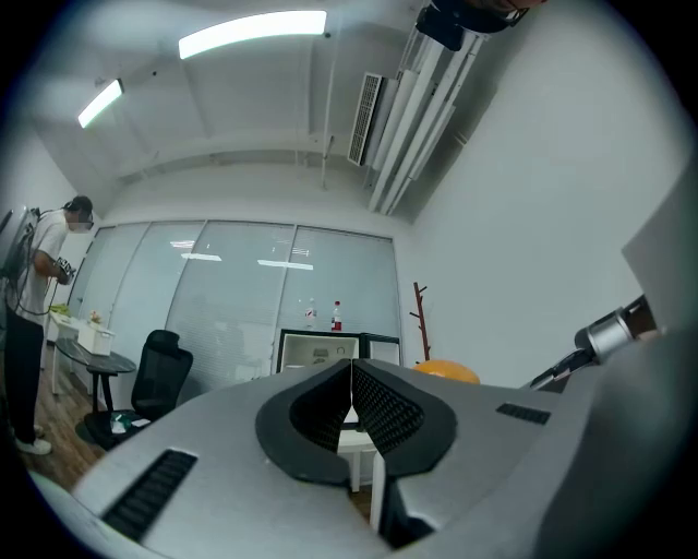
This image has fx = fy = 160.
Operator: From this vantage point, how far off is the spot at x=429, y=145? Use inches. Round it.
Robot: 44 in
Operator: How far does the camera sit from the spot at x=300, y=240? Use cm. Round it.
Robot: 158 cm
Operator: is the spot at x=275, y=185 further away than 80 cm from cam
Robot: Yep
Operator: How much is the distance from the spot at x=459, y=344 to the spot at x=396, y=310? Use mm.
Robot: 597 mm
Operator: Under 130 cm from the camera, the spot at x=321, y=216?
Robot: Nope
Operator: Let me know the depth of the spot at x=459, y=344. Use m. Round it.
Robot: 1.01 m
